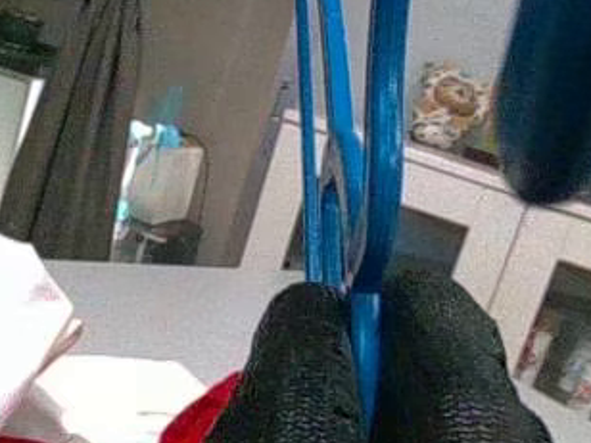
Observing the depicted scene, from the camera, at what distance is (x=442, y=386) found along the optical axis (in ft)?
0.23

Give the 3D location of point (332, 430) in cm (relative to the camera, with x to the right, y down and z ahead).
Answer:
(0.3, 1.7, 6.3)

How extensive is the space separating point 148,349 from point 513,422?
56.5 cm

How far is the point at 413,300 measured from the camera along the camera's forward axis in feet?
0.27

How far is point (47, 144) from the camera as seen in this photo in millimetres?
1542

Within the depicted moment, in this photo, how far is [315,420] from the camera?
0.207ft

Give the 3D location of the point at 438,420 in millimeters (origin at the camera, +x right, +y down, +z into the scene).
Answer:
(12, 17, 66)

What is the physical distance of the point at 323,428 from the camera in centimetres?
6.3

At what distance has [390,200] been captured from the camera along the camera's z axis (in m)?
0.08

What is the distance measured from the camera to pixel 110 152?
4.949 feet

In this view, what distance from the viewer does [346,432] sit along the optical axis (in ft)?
0.21

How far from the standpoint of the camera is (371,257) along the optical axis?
80 millimetres

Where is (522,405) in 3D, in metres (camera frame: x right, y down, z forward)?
(0.021, 0.017, 0.070)
